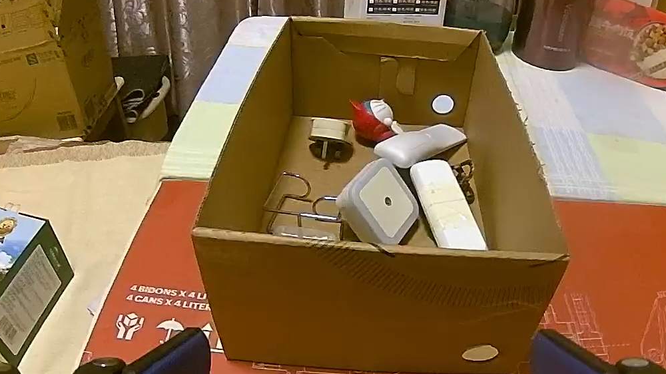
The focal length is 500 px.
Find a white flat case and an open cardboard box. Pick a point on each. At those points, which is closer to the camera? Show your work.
White flat case: at (447, 212), depth ≈ 42.9 cm
Open cardboard box: at (377, 302), depth ≈ 28.7 cm
Depths: 28.7 < 42.9
Closer to the camera: open cardboard box
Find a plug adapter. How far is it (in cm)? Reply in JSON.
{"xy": [330, 136], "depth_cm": 50.4}
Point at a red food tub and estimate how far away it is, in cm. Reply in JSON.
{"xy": [640, 39], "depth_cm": 71.7}
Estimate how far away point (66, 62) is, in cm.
95.5
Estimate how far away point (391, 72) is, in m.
0.543
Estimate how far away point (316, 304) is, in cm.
29.1
